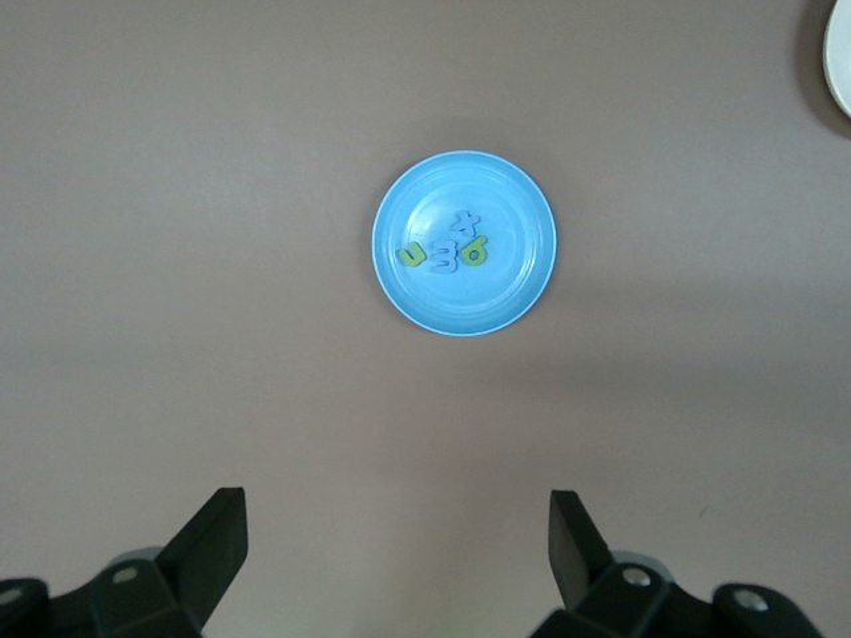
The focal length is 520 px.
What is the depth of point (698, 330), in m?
0.60
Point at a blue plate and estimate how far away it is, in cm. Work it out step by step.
Pixel: (466, 226)
Opposite edges: (464, 150), (464, 335)
Span in the image = 335 − 150 = 185 px
Physical span ≈ 19.9 cm
Depth = focal length × physical span / span in the image = 520 × 19.9 / 185 = 55.9 cm
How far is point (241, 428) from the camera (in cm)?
62.8
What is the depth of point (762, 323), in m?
0.60
